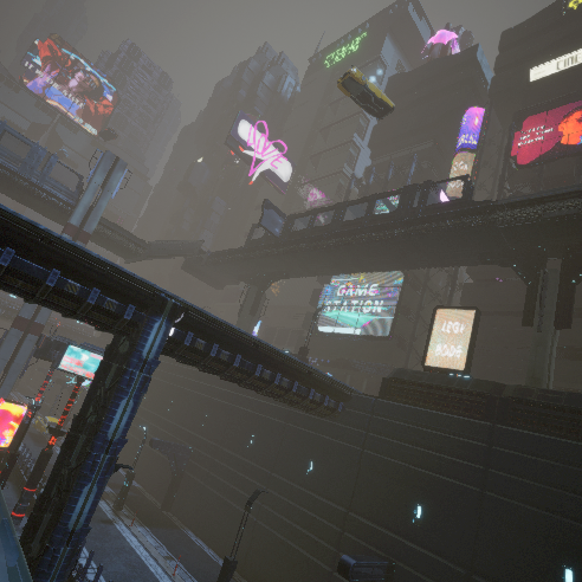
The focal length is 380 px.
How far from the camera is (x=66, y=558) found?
11.6 m

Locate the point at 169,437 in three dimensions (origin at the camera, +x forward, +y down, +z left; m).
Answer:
(32.28, 12.91, 10.74)

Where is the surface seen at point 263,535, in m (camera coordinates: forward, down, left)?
(21.72, 14.50, 1.68)

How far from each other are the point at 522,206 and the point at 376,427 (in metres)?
14.4

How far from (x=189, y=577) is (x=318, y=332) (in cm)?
2545

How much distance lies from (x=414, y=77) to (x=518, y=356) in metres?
39.3

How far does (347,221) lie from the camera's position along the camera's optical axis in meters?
30.7

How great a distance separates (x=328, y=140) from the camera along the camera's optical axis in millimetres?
67726

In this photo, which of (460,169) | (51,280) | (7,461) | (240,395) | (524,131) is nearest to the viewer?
(51,280)

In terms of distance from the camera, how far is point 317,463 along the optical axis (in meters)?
21.8

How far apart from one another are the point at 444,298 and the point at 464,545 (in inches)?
1036

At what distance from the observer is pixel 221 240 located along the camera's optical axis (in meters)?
77.2

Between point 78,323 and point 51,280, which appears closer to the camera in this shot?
point 51,280

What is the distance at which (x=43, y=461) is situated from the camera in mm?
18153

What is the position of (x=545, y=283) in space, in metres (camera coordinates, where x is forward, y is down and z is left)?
(20.91, -0.36, -13.46)

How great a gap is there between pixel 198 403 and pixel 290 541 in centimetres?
1461

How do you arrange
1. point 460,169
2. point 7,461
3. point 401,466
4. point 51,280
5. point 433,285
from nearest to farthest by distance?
point 51,280, point 401,466, point 7,461, point 433,285, point 460,169

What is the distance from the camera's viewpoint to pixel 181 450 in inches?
1132

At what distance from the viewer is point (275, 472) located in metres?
23.8

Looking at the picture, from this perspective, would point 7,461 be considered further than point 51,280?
Yes

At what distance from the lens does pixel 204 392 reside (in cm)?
3190

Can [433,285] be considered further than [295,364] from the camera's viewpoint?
Yes

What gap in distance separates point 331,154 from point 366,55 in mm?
21435
